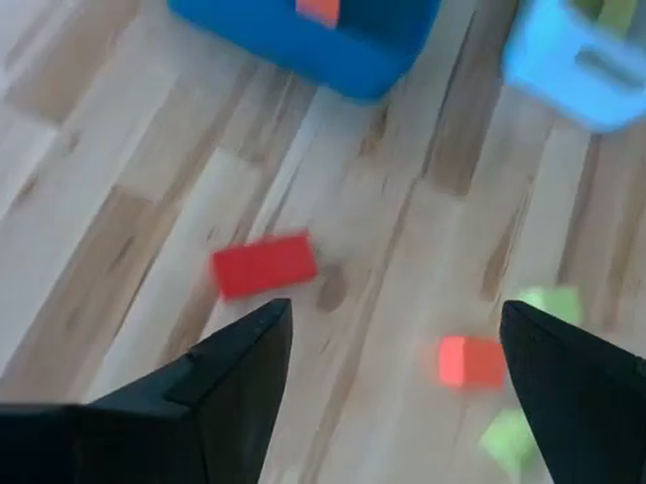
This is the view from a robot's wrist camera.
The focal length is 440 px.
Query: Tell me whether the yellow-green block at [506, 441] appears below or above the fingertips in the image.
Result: Below.
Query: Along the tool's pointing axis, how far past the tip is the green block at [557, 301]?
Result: 16.7cm.
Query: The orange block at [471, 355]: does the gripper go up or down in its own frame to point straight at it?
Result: Down.
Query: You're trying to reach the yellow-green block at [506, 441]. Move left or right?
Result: Right.
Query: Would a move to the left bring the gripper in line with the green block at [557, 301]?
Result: No.
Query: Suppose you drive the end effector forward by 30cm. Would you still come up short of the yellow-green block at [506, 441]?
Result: No.
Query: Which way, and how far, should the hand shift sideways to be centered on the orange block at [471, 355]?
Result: Right: 5.5cm.
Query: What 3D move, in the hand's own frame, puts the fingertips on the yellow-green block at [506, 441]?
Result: Right: 8.2cm / down: 16.2cm / forward: 12.7cm.
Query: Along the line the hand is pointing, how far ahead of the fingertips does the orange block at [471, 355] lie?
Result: 13.4cm.
